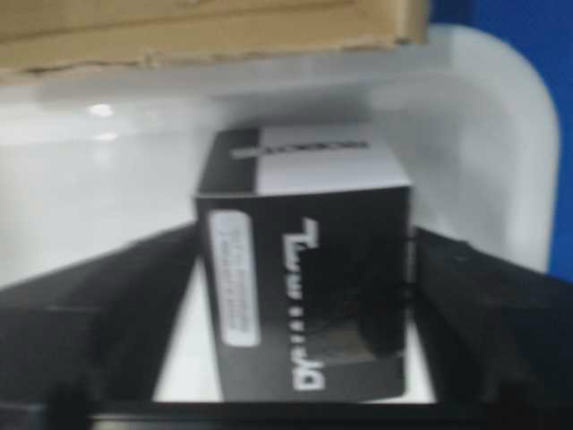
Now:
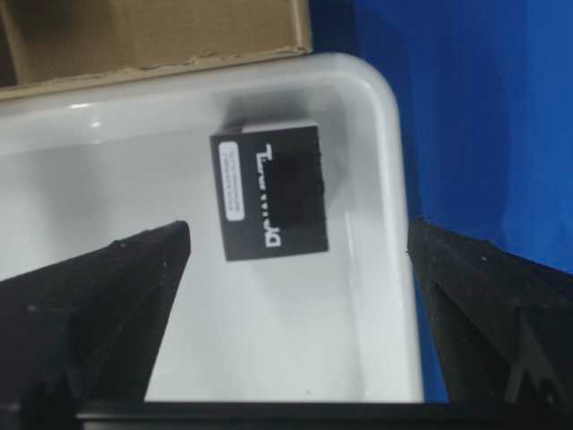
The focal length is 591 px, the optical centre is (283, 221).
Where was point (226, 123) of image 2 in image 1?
[227, 126]
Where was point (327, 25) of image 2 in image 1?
out of view
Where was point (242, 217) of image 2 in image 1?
[252, 341]
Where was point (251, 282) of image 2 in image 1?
hidden
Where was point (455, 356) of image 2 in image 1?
on the gripper
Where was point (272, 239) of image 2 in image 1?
[308, 379]
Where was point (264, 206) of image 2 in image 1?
[296, 326]
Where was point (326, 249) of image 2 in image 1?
[403, 395]
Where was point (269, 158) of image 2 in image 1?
[311, 244]
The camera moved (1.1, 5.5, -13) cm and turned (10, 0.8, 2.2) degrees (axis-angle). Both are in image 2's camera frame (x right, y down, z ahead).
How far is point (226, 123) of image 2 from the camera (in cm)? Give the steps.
Same point in image 1: (227, 126)
Lens distortion: small
Without the rotation = (227, 126) rotated by (-10, -0.8, -2.2) degrees = (218, 232)
Parallax in y = 232 - 123 = 109 px
Pixels from centre = 232 - 221 = 11 px
Depth = (focal length × move down - pixels from centre × move ahead) / parallax = (591 × 5.5 - 11 × (-13)) / 109 = (3250.5 - (-143)) / 109 = 3393.5 / 109 = 31.1 cm
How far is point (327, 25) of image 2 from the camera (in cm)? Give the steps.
Same point in image 1: out of view, so can't triangulate
Estimated depth ≈ 29.7 cm
